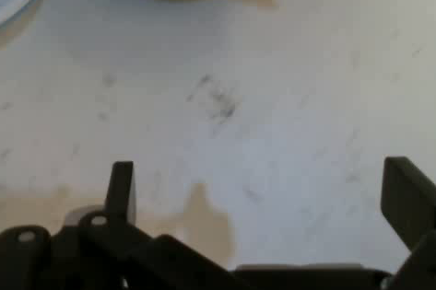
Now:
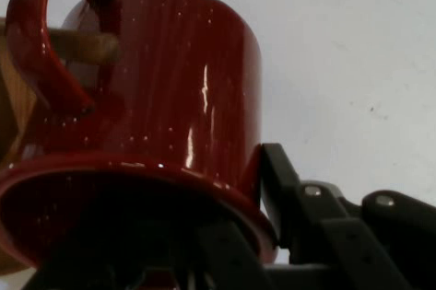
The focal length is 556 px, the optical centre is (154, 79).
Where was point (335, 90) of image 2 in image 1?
out of view
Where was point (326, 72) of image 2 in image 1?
out of view
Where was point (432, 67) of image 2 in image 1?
out of view
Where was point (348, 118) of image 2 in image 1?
out of view
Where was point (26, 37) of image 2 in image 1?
out of view
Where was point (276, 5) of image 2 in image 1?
out of view
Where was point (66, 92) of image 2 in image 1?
out of view
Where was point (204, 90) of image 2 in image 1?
out of view
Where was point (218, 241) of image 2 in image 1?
on the gripper
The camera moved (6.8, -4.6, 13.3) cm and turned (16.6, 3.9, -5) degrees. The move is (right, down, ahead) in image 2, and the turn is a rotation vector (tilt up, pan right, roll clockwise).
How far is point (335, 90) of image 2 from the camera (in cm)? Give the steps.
Match in image 1: out of view, so can't triangulate
Depth ~ 35.5 cm
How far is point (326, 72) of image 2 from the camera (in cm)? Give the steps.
Match in image 1: out of view, so can't triangulate
Depth ~ 36.1 cm
